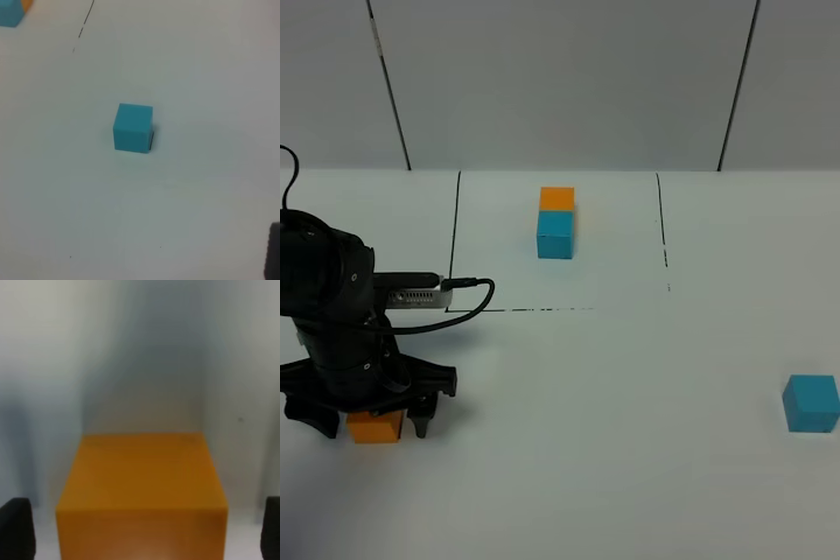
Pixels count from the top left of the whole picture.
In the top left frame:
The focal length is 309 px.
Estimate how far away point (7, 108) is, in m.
0.405
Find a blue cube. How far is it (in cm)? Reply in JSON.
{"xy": [132, 127], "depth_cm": 33.2}
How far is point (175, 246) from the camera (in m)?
0.286
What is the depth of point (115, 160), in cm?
34.7
